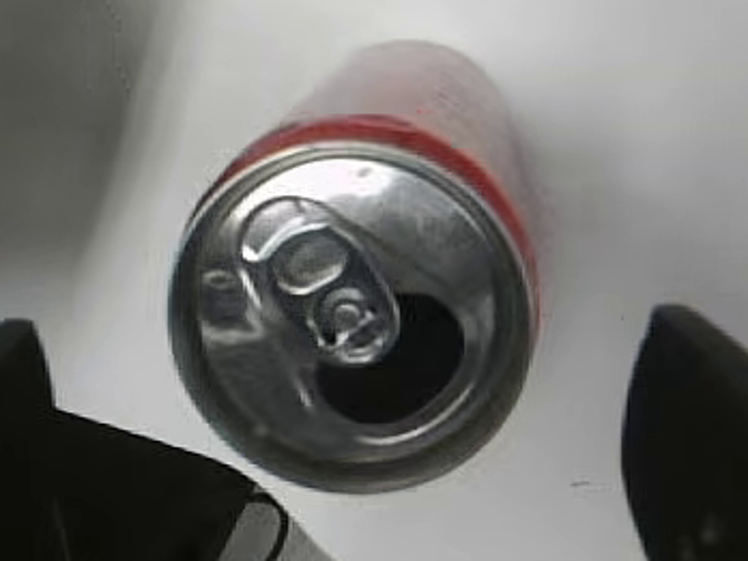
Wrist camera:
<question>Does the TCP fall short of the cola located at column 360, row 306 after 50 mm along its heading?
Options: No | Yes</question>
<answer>No</answer>
